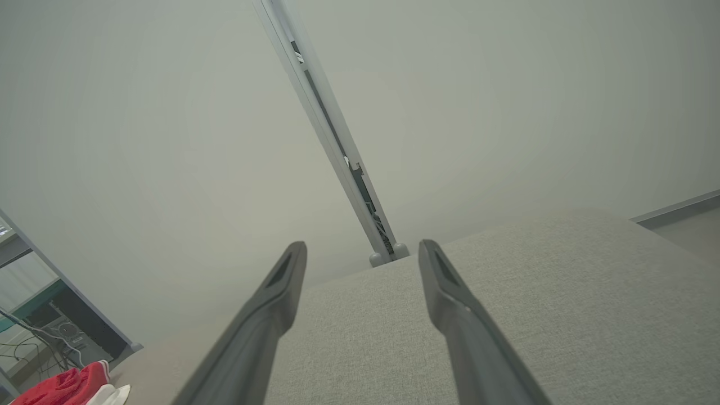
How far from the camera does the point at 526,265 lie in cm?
36.7

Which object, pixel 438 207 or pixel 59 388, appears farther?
pixel 438 207

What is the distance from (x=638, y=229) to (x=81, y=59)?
1.14 meters

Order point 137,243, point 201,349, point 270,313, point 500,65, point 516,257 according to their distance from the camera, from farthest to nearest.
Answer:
point 137,243
point 500,65
point 201,349
point 516,257
point 270,313

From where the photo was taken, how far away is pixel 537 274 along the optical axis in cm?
34.4

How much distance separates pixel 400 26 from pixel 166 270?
37.19 inches

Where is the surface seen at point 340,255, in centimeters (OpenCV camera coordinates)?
(-5.6, 15.1, 81.8)

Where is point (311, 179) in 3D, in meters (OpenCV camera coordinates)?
(-0.123, -0.063, 0.732)

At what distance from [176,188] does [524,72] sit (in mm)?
907

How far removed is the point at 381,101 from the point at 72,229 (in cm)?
98.5

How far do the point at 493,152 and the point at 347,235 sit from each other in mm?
435

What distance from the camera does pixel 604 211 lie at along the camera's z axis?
16.58 inches

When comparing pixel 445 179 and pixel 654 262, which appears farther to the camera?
pixel 445 179

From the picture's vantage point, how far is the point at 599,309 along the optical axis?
0.893 feet

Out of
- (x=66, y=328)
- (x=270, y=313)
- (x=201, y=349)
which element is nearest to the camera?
(x=270, y=313)

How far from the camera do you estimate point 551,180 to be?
697mm

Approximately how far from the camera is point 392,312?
38.4 centimetres

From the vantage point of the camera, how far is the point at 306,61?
2.079 feet

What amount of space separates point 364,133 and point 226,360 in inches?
26.03

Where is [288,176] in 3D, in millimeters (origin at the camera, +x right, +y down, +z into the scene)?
(-183, -72, 731)

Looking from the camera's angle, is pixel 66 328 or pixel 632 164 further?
pixel 66 328

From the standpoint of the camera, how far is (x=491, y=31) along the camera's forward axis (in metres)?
0.58

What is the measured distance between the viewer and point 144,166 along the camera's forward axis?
73.5cm
